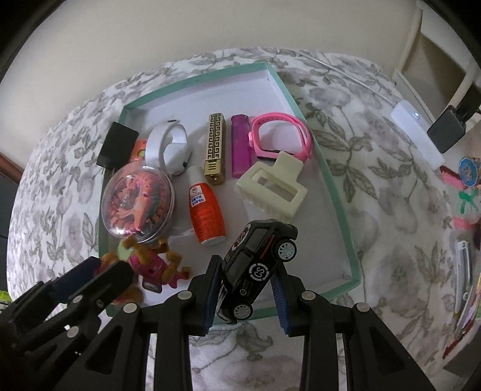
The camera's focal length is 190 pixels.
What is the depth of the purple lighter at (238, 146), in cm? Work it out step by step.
Physical span ≈ 1.8 cm
Endpoints: (231, 146), (249, 146)
Apparent span = 249 - 231 = 18 px
Distance = focal length · physical span / apparent span = 190 · 1.8 / 18 = 19.0 cm
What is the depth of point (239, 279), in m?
0.095
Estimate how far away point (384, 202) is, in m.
0.156
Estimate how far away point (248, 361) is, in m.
0.128
